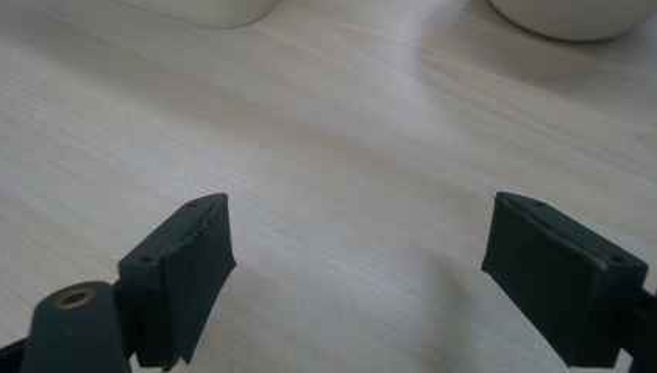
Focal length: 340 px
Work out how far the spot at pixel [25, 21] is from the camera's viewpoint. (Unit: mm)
The camera is 172 millimetres from the spot at pixel [25, 21].
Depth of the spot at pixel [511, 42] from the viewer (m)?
Roughly 0.178 metres from the viewpoint.
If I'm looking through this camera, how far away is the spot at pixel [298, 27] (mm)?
I'd estimate 177 millimetres.
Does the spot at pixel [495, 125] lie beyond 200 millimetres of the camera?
no
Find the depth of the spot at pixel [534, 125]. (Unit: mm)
Looks like 150 millimetres.
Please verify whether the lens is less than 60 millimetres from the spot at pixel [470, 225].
no
